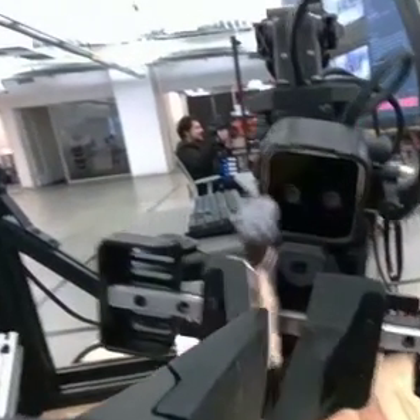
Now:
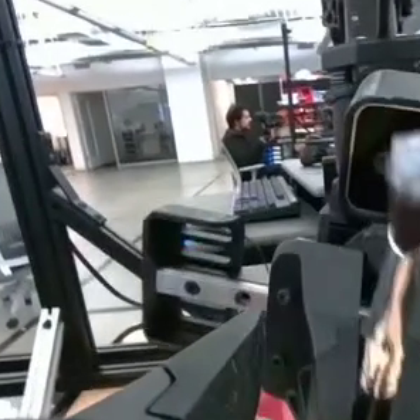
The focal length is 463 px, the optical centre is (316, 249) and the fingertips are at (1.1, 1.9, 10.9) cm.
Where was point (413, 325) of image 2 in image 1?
[309, 320]
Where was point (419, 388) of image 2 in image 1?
[307, 369]
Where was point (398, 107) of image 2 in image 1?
[297, 151]
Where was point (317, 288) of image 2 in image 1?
[236, 296]
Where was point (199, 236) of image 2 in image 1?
[145, 257]
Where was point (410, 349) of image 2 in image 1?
[305, 339]
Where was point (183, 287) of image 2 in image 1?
[133, 301]
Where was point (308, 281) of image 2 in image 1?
[228, 291]
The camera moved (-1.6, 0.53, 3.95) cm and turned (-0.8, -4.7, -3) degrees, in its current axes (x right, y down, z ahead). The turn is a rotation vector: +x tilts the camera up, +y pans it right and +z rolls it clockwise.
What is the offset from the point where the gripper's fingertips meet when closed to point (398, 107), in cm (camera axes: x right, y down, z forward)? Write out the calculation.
Match in image 1: (297, 151)
Lens distortion: small
Without the rotation = (297, 151) rotated by (0.8, 4.7, 3) degrees = (340, 144)
Shift in x = 340 - 398 = -58 px
Pixels from centre = 340 - 316 = 24 px
Depth = (focal length × move right - pixels from centre × move ahead) / shift = (463 × (-1.6) - 24 × 3.95) / (-58) = (-740.8 - 94.8) / (-58) = -835.6 / (-58) = 14.4 cm
Right of the camera = (x - centre x) × depth / focal length = (398 - 316) × 14.4 / 463 = 2.6 cm
Down from the camera = (y - centre y) × depth / focal length = (107 - 249) × 14.4 / 463 = -4.4 cm
From the fingertips = (right, down, depth) - fingertips = (2.6, -4.4, 14.4) - (1.1, 1.9, 10.9) = (1.5, -6.3, 3.5) cm
Between the fingers? no
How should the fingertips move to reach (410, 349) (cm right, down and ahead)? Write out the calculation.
Match in image 1: (305, 339)
Lens distortion: small
Without the rotation = (305, 339) rotated by (0.8, 4.7, 3) degrees = (338, 333)
Shift in x = 338 - 410 = -72 px
Pixels from centre = 338 - 316 = 22 px
Depth = (focal length × move right - pixels from centre × move ahead) / shift = (463 × (-1.6) - 22 × 3.95) / (-72) = (-740.8 - 86.9) / (-72) = -827.7 / (-72) = 11.5 cm
Right of the camera = (x - centre x) × depth / focal length = (410 - 316) × 11.5 / 463 = 2.3 cm
Down from the camera = (y - centre y) × depth / focal length = (349 - 249) × 11.5 / 463 = 2.5 cm
From the fingertips = (right, down, depth) - fingertips = (2.3, 2.5, 11.5) - (1.1, 1.9, 10.9) = (1.2, 0.6, 0.6) cm
Between the fingers? yes
